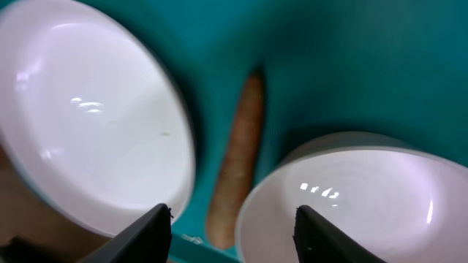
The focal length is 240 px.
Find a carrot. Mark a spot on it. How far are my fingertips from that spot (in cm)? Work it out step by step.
Where the fingertips would meet: at (231, 217), depth ~ 9.5 cm
Carrot: at (236, 172), depth ~ 14.4 cm
Ahead = object depth - fingertip depth = 14.4 - 9.5 = 4.9 cm
Right of the fingertips ~ 0.3 cm
Down from the fingertips ~ -1.0 cm
Distance = sqrt(ahead**2 + right**2 + down**2) = sqrt(4.9**2 + 0.3**2 + (-1.0)**2) = 5.0 cm
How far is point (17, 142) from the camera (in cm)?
20.9
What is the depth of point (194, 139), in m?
0.166
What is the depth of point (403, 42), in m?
0.115
